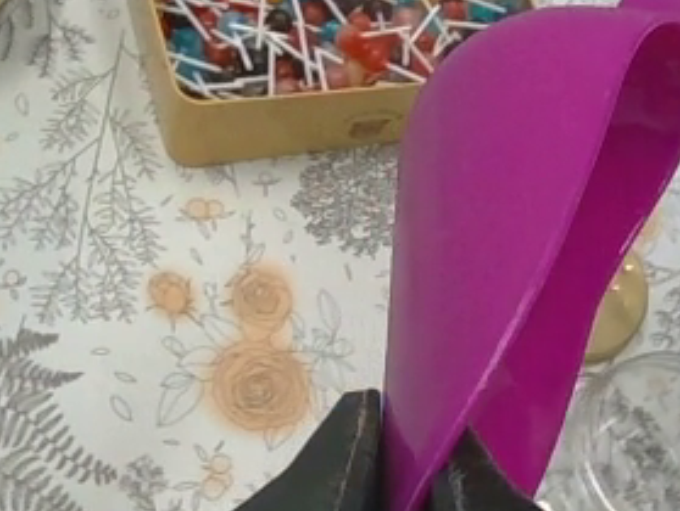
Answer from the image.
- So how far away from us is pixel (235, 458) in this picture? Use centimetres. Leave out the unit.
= 39.4
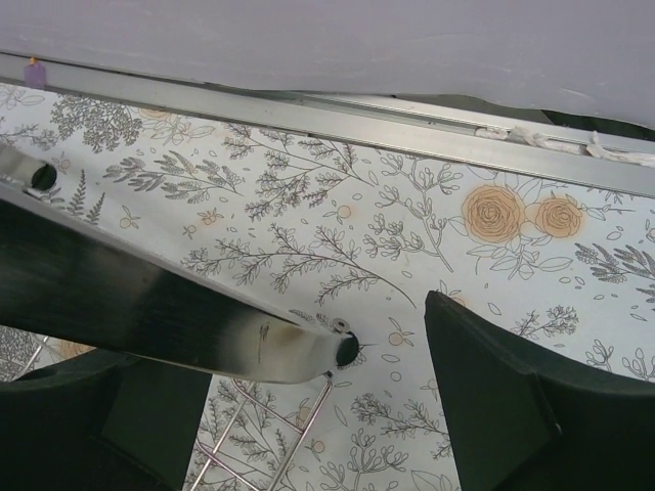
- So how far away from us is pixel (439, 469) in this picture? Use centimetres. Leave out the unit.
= 23.5
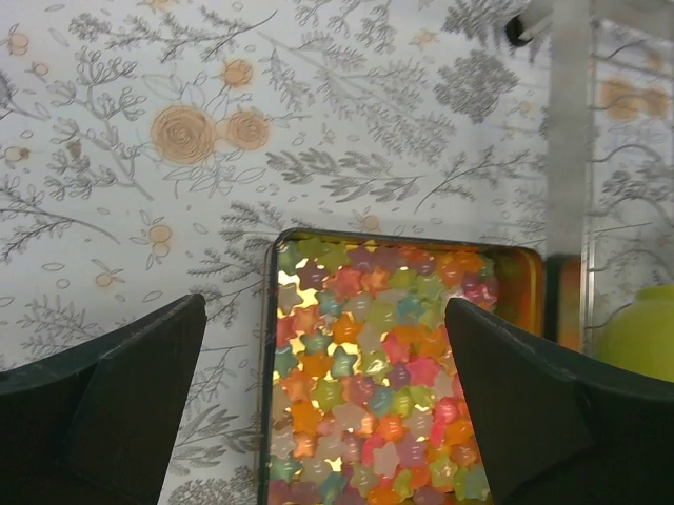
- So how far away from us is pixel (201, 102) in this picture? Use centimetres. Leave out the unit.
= 26.8
